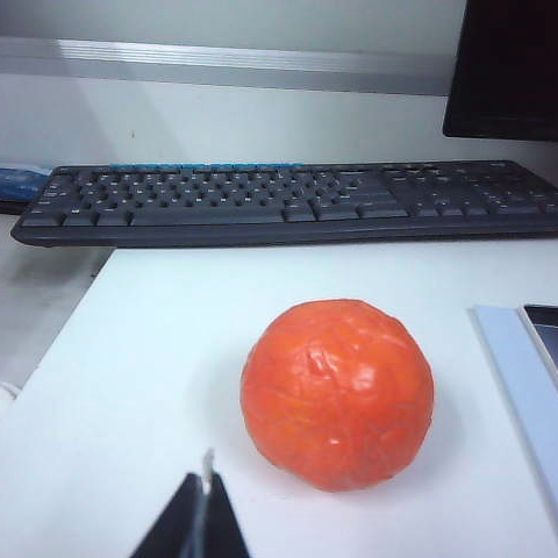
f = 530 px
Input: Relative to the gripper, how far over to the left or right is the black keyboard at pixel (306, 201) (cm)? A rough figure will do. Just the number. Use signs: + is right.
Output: 4
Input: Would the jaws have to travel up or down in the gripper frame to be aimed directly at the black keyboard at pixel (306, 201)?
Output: down
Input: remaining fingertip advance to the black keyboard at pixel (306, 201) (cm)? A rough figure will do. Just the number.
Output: 32
